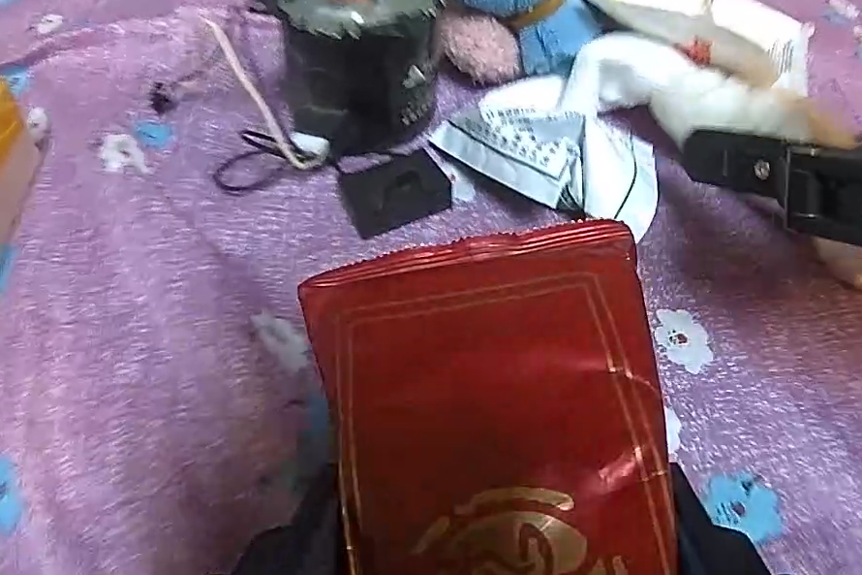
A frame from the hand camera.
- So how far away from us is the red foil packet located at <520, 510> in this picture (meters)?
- Roughly 0.10 meters
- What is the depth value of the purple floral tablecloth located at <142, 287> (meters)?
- Roughly 0.16 meters
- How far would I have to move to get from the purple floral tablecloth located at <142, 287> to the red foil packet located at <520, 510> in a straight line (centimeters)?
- Roughly 13 centimeters
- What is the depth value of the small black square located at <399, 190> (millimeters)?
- Roughly 186 millimeters
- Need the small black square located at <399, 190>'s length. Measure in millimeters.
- Roughly 34 millimeters
